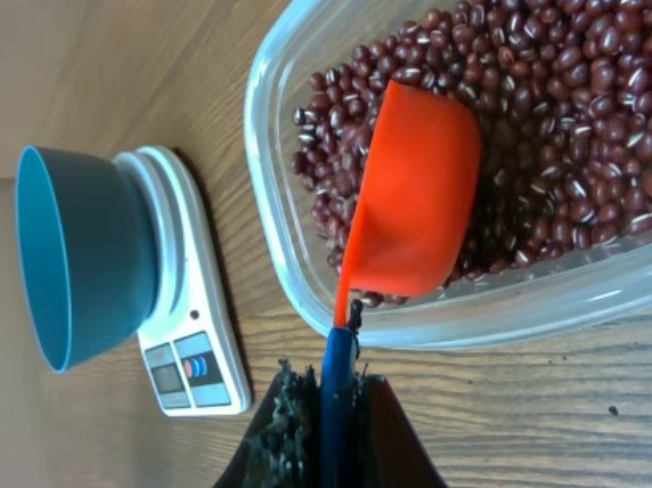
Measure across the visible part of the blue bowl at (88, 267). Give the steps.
Physical size: about 13.8 cm
Edges: (76, 153), (98, 352)
Size in the image = sqrt((98 - 76)^2 + (352 - 153)^2) = 200 px
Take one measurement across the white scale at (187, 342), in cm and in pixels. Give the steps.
Physical size: about 20.9 cm
Edges: (140, 148), (205, 413)
Size in the image = sqrt((205 - 140)^2 + (413 - 148)^2) = 273 px
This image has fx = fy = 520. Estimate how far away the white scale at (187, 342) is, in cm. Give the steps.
Distance from the camera = focal length * physical size / size in the image = 520 * 20.9 / 273 = 39.8 cm
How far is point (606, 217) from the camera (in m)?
0.147
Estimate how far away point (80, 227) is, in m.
0.323
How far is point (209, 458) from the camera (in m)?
0.432
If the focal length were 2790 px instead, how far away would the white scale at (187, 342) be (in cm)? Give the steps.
Distance from the camera = focal length * physical size / size in the image = 2790 * 20.9 / 273 = 213.6 cm
